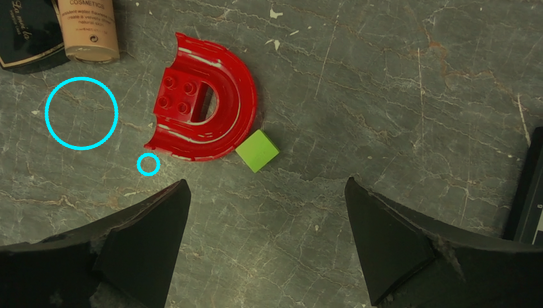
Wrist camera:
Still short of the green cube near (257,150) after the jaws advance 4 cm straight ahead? yes
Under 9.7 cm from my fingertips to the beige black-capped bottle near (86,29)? no
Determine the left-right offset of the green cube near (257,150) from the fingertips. left by 0.8 cm
